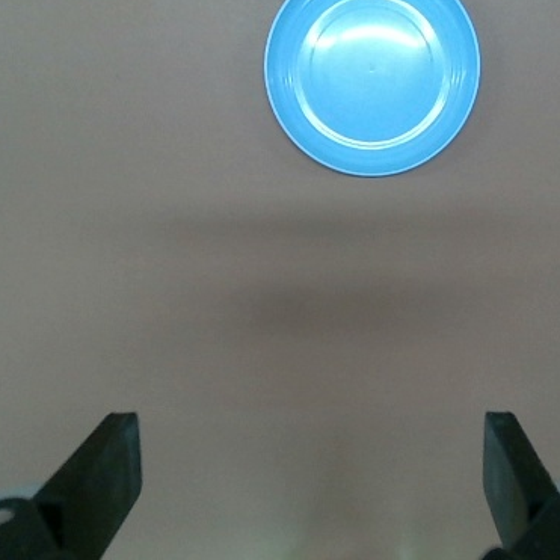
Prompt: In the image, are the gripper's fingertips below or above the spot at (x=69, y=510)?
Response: above

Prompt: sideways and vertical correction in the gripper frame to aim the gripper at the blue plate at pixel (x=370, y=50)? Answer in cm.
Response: 2.9 cm to the right; 17.2 cm up

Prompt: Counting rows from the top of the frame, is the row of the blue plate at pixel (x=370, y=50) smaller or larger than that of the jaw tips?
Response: smaller

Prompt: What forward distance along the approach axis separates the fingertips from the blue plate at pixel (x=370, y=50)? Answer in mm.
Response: approx. 403 mm

